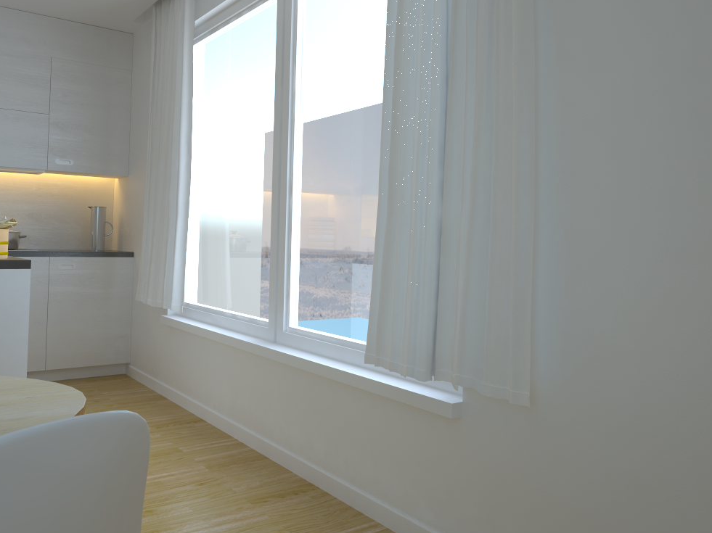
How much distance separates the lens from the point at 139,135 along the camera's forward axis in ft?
16.0

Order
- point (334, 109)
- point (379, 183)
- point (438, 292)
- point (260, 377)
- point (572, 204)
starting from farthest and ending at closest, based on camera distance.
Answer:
point (260, 377), point (334, 109), point (379, 183), point (438, 292), point (572, 204)

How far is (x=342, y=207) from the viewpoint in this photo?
287cm

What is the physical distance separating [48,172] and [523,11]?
4.18 meters

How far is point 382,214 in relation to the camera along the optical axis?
7.79ft

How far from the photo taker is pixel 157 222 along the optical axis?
419 cm

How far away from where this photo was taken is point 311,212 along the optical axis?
10.1 feet

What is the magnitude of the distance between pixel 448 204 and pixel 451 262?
0.19 metres

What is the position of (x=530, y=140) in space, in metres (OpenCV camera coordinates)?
(0.51, -0.37, 1.85)

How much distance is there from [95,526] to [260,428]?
8.94ft

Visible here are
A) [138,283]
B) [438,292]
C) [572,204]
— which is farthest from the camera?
[138,283]

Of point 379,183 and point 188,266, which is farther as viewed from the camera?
point 188,266

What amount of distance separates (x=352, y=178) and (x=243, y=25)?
4.87 ft

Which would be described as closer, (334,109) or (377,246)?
(377,246)

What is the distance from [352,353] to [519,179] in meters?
1.20

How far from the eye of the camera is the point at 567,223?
1830mm

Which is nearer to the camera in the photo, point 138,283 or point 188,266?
point 188,266

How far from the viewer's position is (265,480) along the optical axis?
9.56 feet

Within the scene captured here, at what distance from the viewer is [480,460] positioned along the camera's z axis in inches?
82.9

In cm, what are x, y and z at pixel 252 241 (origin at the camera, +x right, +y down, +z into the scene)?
(-58, -14, 357)

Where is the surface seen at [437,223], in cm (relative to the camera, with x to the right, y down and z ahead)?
(27, -14, 212)

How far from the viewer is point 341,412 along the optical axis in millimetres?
2726

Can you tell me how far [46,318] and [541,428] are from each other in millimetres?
3847
